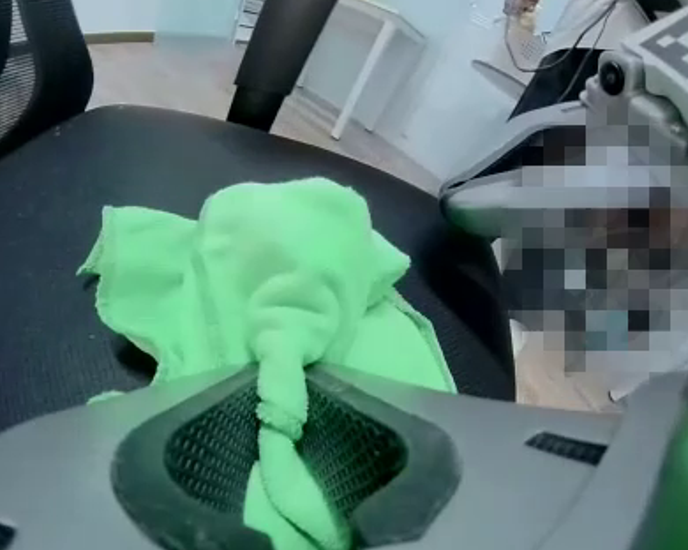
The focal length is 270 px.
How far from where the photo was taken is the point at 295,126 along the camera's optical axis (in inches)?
51.23

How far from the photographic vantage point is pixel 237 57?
1729 mm

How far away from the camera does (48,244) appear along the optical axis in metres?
0.086

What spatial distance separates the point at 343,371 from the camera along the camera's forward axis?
0.108m

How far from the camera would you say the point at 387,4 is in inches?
51.02

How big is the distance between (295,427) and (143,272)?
0.098 m

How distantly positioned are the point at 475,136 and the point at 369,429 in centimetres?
190.4

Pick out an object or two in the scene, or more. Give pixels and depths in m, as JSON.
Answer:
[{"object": "cloth", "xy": [286, 434], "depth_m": 0.103}, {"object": "white table", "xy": [387, 30], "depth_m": 0.974}]

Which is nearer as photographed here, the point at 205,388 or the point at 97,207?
the point at 205,388

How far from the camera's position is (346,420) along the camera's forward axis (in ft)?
0.280

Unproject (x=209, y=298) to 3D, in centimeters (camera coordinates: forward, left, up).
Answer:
(10.9, 5.9, -1.2)

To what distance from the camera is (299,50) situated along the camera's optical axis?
0.193 meters

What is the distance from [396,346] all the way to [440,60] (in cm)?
193.8

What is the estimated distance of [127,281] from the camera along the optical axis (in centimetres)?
10.0

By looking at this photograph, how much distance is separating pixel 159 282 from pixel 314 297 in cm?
7.4

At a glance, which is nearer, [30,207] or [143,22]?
[30,207]

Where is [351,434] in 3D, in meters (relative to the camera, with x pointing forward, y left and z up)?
(0.084, -0.004, -0.052)

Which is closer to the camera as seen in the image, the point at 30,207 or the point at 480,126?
the point at 30,207
